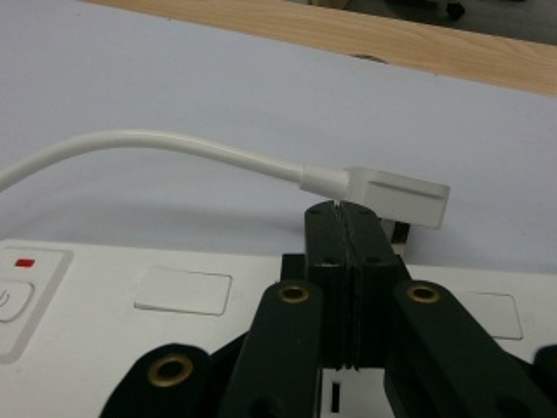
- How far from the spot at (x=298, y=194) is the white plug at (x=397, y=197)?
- ~2.3 inches
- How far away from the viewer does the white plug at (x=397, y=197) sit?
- ~5.0 inches
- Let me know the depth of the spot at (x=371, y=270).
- ~3.0 inches
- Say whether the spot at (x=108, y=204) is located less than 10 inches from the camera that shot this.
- yes
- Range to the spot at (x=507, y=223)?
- ~6.1 inches
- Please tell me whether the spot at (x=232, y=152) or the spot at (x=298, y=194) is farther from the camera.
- the spot at (x=298, y=194)
